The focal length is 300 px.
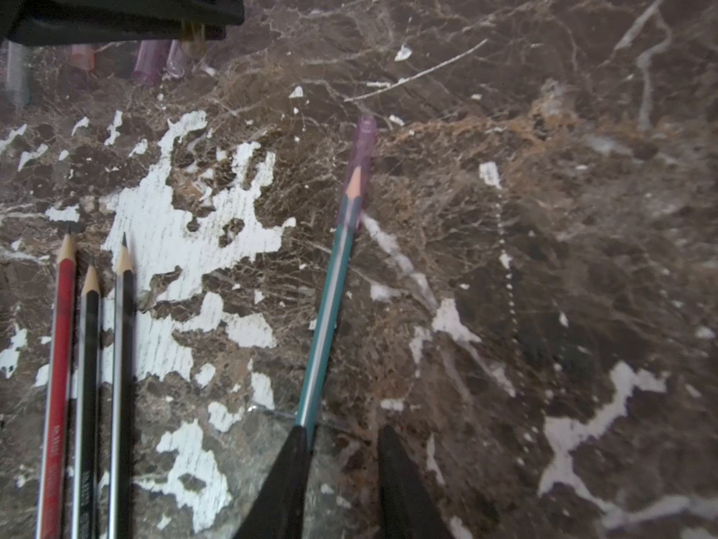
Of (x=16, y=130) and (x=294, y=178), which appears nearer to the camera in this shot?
(x=294, y=178)

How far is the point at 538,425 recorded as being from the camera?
4.09 inches

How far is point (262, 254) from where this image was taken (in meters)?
0.129

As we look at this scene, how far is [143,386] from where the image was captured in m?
0.124

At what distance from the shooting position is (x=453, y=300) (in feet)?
0.379

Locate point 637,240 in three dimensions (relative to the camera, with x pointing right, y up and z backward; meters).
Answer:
(0.097, 0.009, -0.112)

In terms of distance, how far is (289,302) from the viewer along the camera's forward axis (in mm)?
123

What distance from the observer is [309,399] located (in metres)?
0.110

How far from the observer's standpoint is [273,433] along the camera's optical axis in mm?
113

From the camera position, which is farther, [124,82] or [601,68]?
[124,82]

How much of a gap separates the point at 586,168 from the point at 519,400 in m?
0.084

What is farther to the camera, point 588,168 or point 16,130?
point 16,130

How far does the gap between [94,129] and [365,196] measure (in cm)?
15.9

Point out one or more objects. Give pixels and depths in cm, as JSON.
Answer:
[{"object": "green pencil", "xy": [327, 304], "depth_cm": 11.5}, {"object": "purple cap", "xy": [363, 140], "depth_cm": 13.2}]

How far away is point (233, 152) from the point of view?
0.467ft

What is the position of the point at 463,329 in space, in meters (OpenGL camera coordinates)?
(0.038, -0.020, -0.113)

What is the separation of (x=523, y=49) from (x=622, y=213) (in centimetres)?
7.5
